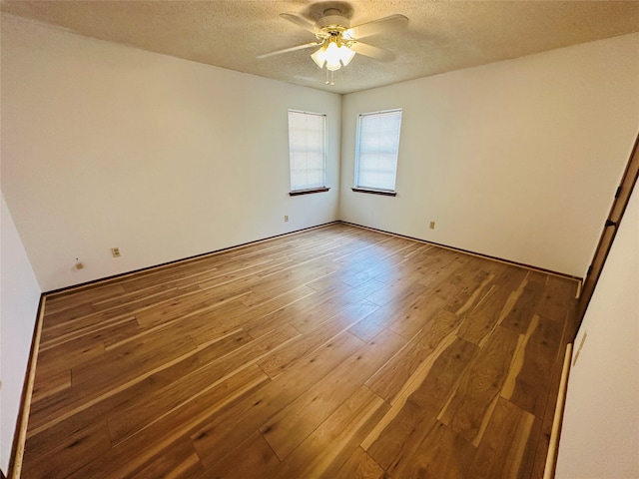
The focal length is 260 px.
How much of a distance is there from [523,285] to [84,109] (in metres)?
4.68

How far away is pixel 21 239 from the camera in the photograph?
2.31m

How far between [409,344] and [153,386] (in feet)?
5.66

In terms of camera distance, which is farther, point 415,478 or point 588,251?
point 588,251

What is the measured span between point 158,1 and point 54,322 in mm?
2609

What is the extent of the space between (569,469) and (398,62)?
345cm

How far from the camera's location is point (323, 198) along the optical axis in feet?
16.0

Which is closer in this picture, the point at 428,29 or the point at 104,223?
the point at 428,29

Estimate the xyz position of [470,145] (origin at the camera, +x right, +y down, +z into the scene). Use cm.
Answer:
(194, -121, 333)

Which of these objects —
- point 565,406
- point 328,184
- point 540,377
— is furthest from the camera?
point 328,184

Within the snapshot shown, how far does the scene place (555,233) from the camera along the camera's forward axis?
9.57 feet

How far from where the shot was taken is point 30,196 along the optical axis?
2.30m

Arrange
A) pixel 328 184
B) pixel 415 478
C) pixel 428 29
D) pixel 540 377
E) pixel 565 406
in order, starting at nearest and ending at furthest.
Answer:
pixel 415 478 → pixel 565 406 → pixel 540 377 → pixel 428 29 → pixel 328 184

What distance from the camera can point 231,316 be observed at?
2.25m

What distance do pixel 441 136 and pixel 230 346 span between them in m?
3.60

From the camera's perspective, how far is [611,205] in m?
2.53

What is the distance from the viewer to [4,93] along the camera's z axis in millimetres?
2072

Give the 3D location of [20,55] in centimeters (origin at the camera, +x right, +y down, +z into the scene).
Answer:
(-240, -148, 208)

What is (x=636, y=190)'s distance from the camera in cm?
133

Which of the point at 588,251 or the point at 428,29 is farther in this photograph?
the point at 588,251

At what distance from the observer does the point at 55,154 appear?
2354 mm

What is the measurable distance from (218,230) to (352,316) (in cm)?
233

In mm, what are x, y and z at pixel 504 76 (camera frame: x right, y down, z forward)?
(2078, -1832, 2914)
